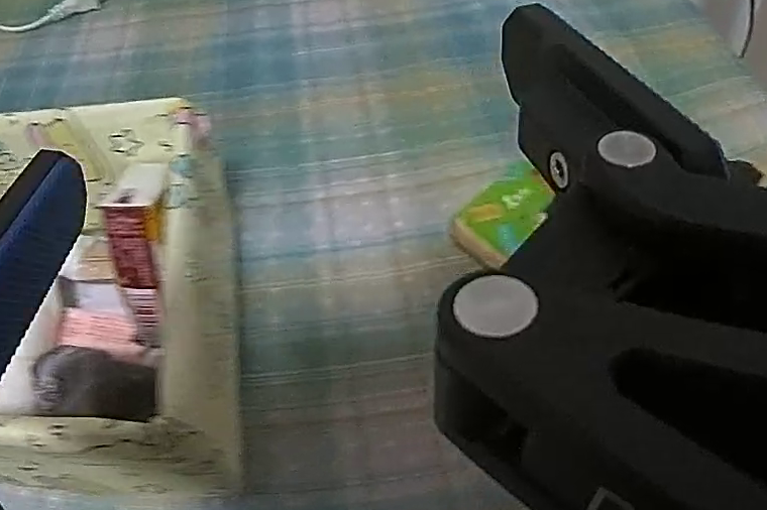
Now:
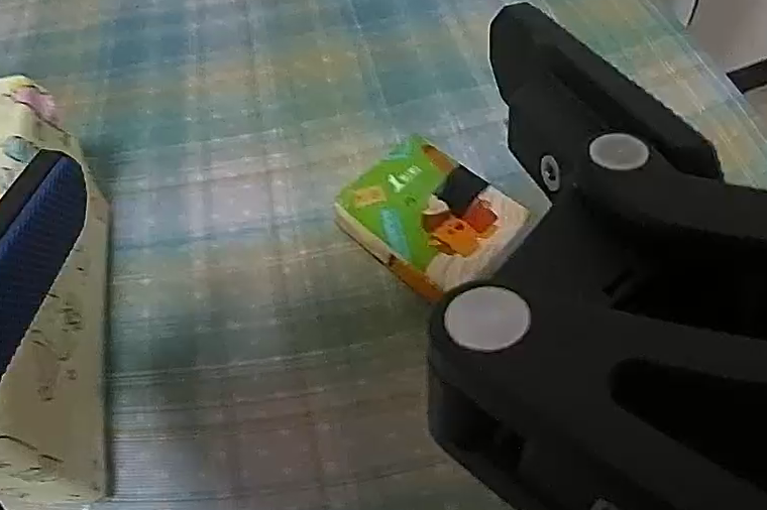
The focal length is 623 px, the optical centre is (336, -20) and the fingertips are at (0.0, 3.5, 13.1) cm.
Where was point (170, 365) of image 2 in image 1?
[301, 366]
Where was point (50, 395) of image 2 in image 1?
[217, 393]
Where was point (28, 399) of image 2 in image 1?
[200, 396]
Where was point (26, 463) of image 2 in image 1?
[203, 457]
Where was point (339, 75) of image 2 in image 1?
[445, 103]
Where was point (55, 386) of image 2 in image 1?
[218, 385]
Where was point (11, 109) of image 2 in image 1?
[167, 128]
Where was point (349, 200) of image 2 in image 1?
[468, 216]
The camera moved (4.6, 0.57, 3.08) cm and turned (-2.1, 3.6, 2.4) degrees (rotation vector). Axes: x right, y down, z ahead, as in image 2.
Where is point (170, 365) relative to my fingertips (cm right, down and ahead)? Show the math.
Match in image 1: (301, 366)
Lens distortion: too large to triangulate
Estimated depth ≈ 22.1 cm
Right of the camera ≈ -7.1 cm
Down from the camera ≈ 16.4 cm
Offset = (right, down, depth) - fingertips = (-7.1, 16.4, 22.1) - (0.0, 3.5, 13.1) = (-7.1, 12.9, 9.0) cm
Is that point where the fingertips would close? no
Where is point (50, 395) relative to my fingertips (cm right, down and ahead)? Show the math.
Match in image 1: (217, 393)
Lens distortion: too large to triangulate
Estimated depth ≈ 15.6 cm
Right of the camera ≈ -9.5 cm
Down from the camera ≈ 13.8 cm
Offset = (right, down, depth) - fingertips = (-9.5, 13.8, 15.6) - (0.0, 3.5, 13.1) = (-9.5, 10.3, 2.5) cm
Is that point where the fingertips would close? no
